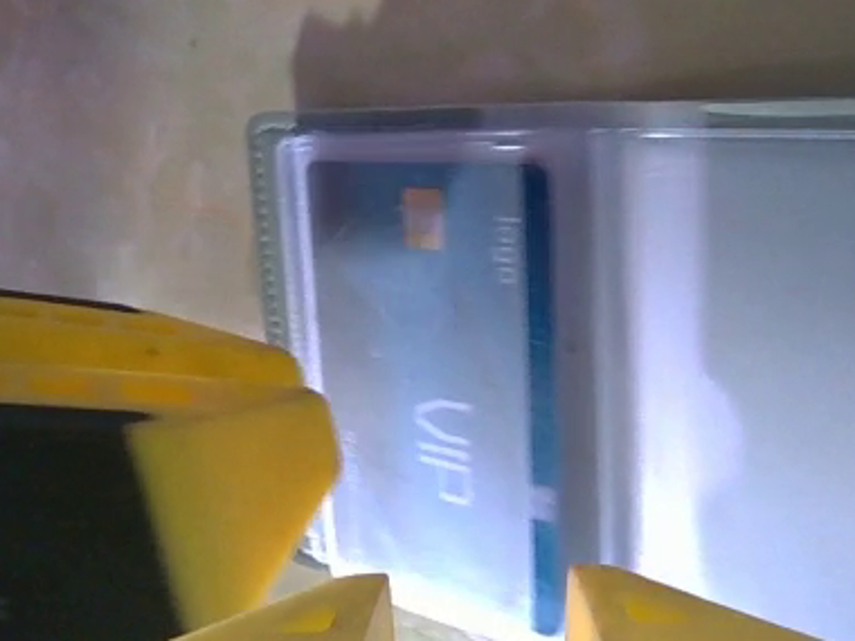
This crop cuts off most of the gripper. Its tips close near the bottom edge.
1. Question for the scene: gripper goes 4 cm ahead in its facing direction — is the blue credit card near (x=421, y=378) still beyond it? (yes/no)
Yes
